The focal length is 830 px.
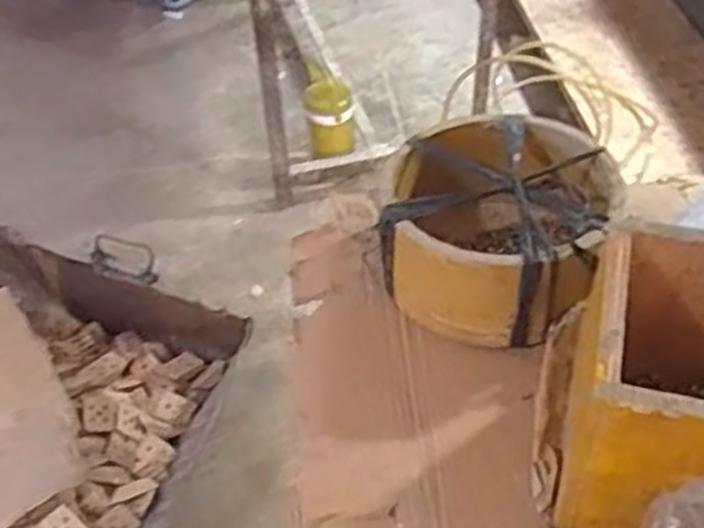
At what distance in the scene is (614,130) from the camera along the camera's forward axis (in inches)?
88.04

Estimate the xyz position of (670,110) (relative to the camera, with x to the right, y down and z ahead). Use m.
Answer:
(0.911, -0.433, 2.385)

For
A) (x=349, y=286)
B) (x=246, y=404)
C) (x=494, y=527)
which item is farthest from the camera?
(x=246, y=404)

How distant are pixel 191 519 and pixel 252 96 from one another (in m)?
1.505

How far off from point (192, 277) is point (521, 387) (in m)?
1.440

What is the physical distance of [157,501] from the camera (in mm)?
1426

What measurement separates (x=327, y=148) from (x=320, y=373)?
156.9 centimetres

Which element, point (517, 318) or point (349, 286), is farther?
point (349, 286)

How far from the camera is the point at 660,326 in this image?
66.9 cm

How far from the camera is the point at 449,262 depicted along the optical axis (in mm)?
718

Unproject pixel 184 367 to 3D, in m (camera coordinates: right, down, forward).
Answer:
(-0.335, 0.212, 1.659)

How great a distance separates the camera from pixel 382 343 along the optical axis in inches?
30.69

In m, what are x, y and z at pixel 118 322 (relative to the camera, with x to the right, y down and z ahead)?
(-0.495, 0.127, 1.764)

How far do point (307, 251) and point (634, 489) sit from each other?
17.38 inches

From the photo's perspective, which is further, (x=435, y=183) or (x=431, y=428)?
(x=435, y=183)

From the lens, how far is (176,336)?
1.768 meters

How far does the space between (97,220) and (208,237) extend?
1.039ft

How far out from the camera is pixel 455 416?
2.357 feet

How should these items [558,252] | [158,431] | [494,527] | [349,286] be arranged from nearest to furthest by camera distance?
[494,527]
[558,252]
[349,286]
[158,431]

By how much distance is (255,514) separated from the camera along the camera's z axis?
150.6 cm

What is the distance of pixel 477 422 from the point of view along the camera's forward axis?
70.8 centimetres

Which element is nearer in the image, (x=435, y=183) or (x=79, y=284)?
(x=435, y=183)

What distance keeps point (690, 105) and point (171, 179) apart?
58.74 inches
